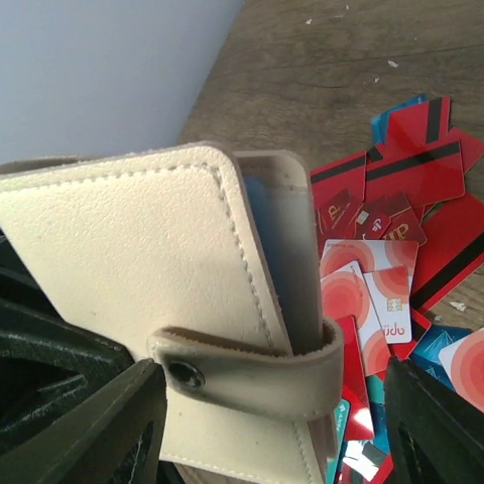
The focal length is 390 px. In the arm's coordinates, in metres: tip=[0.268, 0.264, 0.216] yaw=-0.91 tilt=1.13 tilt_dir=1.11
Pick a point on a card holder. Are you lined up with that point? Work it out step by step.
Card holder: pixel (141, 247)
Where the gripper would land if lowered straight down: (274, 383)
Offset right in the picture: about -0.004 m
Offset up in the picture: about 0.024 m
Picture right, in the arm's axes = (cos(yaw), sin(yaw)) = (cos(-0.91), sin(-0.91)) = (0.614, -0.790)
Picture up, in the arm's axes = (-sin(yaw), cos(yaw)) = (0.790, 0.614)
Move = offset right * picture right + offset up * picture up = -0.004 * (0.614, -0.790) + 0.024 * (0.790, 0.614) = (0.017, 0.018) m
Target = tip + move = (0.268, 0.264) + (0.017, 0.018) = (0.285, 0.282) m
Length of the move = sqrt(0.017^2 + 0.018^2) = 0.025 m
Lined up (within 0.02 m)? 0.025 >= 0.02, so no
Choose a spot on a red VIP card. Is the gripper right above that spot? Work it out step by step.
Red VIP card: pixel (466, 232)
Where the gripper would land if lowered straight down: (274, 383)
Offset right in the picture: about 0.008 m
Offset up in the picture: about 0.127 m
Picture right, in the arm's axes = (cos(yaw), sin(yaw)) = (cos(-0.91), sin(-0.91)) = (0.614, -0.790)
Picture up, in the arm's axes = (-sin(yaw), cos(yaw)) = (0.790, 0.614)
Move = offset right * picture right + offset up * picture up = 0.008 * (0.614, -0.790) + 0.127 * (0.790, 0.614) = (0.105, 0.072) m
Target = tip + move = (0.268, 0.264) + (0.105, 0.072) = (0.373, 0.336) m
Length of the move = sqrt(0.105^2 + 0.072^2) = 0.127 m
Lined up (within 0.02 m)? 0.127 >= 0.02, so no
